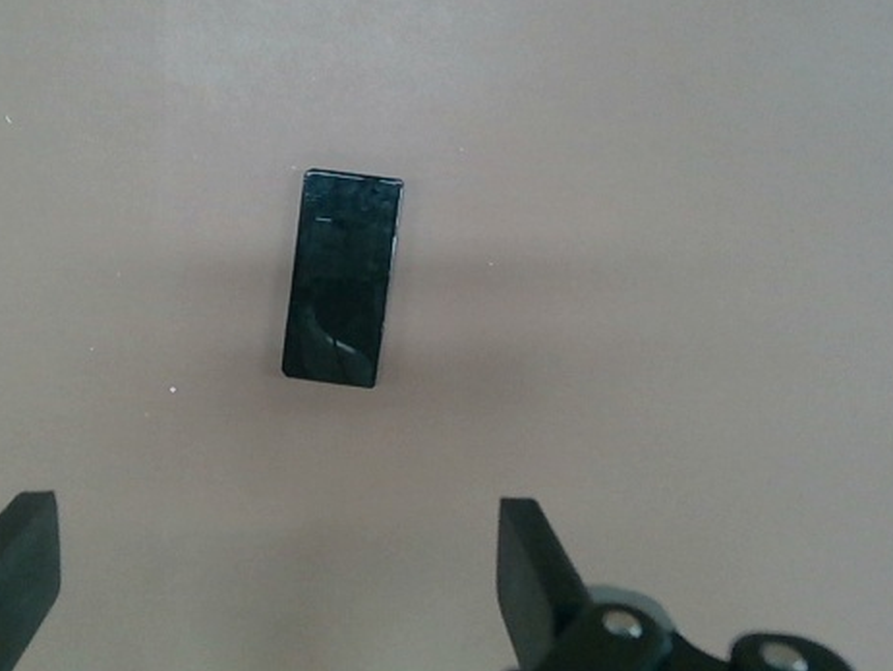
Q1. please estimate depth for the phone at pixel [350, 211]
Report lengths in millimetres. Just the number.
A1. 543

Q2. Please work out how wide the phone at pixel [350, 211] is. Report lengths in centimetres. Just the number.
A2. 7

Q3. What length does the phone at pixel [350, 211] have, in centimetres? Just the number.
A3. 16

